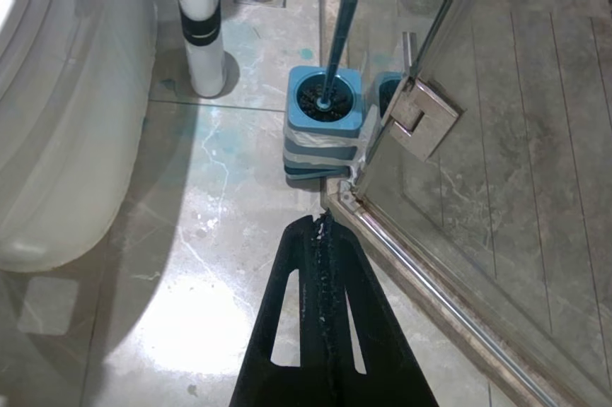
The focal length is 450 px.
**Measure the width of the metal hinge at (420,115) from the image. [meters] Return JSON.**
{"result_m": 0.066}

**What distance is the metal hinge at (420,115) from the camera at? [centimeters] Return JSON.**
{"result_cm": 45.9}

